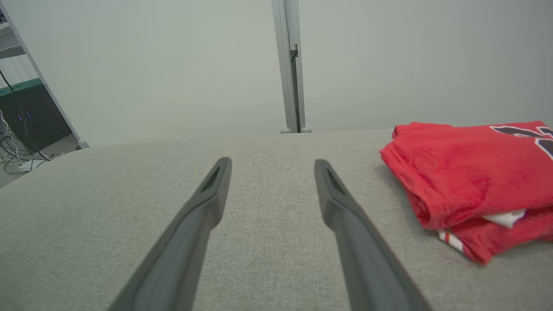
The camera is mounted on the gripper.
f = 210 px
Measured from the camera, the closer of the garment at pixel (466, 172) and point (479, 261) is point (479, 261).
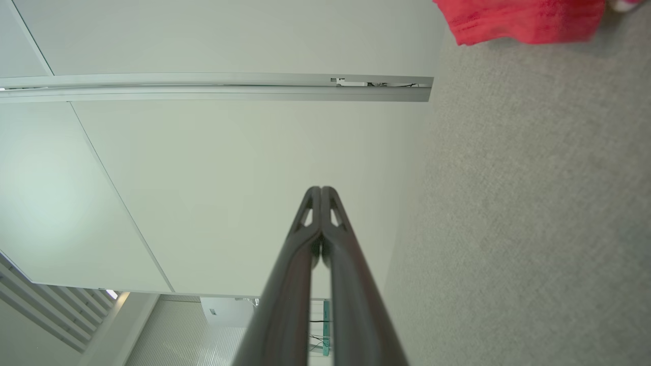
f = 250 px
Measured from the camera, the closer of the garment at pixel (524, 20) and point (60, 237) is the garment at pixel (524, 20).
